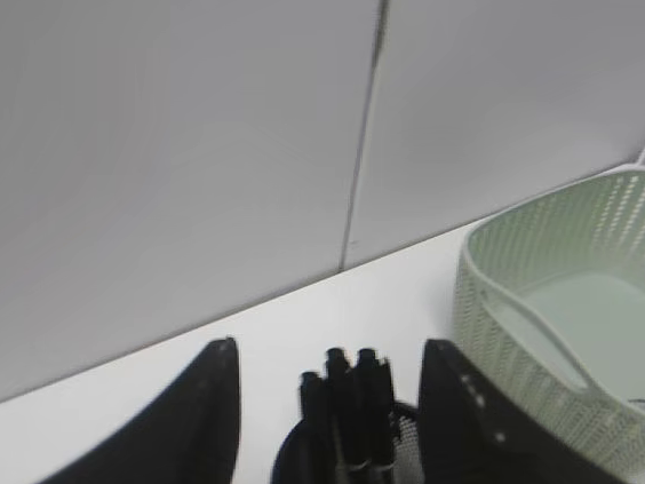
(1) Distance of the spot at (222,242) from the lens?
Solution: 33.0 centimetres
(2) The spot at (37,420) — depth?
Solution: 31.5 centimetres
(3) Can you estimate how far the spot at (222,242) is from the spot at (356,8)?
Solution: 14.8 centimetres
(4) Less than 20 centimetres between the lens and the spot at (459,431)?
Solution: yes
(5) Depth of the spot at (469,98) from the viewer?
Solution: 38.1 centimetres
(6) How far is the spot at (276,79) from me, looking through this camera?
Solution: 28.2 centimetres
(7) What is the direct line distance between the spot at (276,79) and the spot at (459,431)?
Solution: 22.6 centimetres
